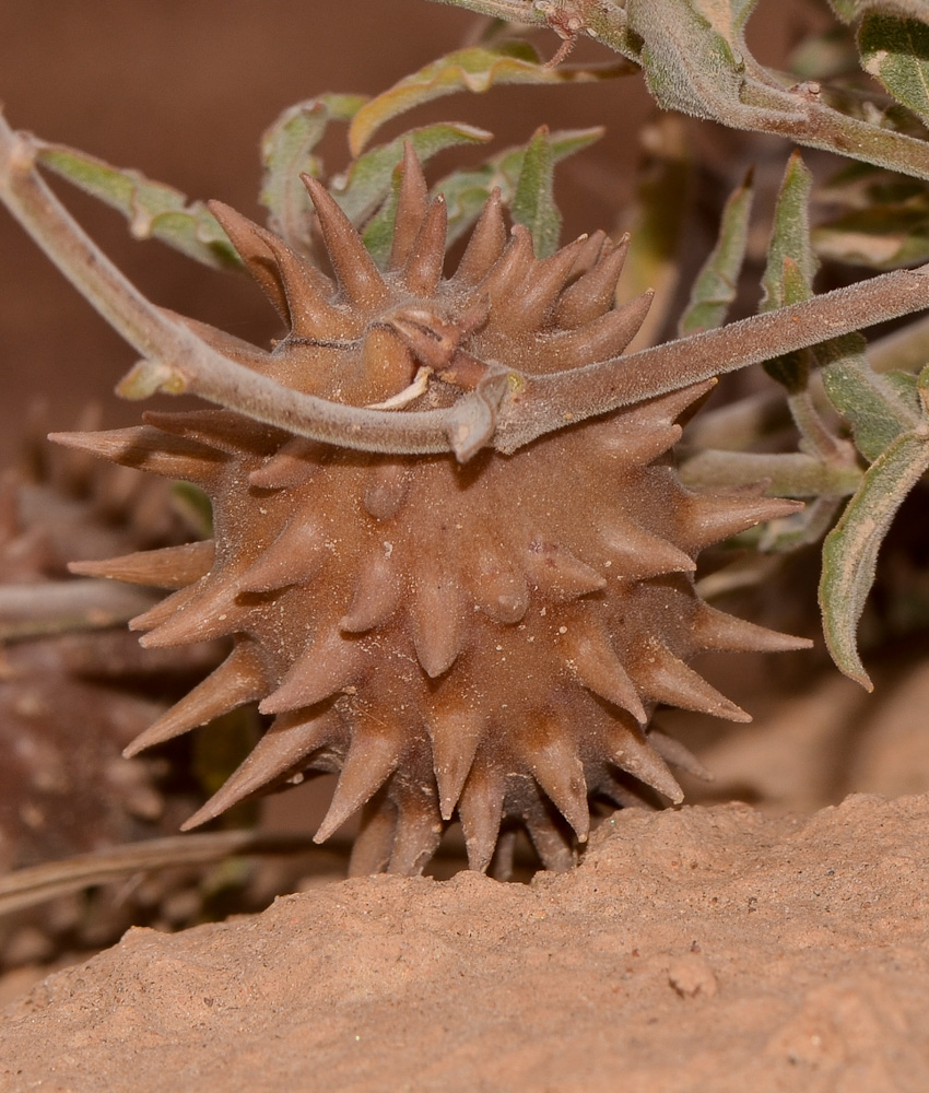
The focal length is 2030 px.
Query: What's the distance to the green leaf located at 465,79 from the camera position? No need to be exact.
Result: about 0.15 m
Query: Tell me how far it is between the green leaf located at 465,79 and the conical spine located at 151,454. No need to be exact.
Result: about 0.04 m
